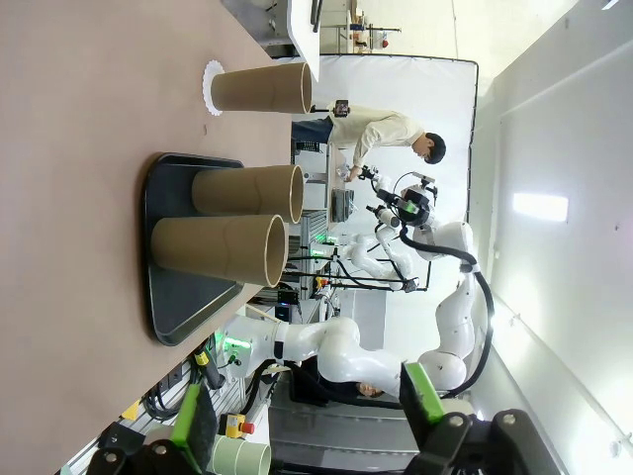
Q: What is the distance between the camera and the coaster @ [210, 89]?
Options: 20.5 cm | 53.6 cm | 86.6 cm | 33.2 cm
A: 53.6 cm
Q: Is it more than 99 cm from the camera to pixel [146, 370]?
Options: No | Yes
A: No
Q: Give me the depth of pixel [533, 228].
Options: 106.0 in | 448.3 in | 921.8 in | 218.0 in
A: 106.0 in
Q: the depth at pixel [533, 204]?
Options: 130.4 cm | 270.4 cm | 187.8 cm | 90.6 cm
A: 270.4 cm
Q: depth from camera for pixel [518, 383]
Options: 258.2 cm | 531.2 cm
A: 258.2 cm
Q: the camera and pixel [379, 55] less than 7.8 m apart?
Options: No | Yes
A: Yes
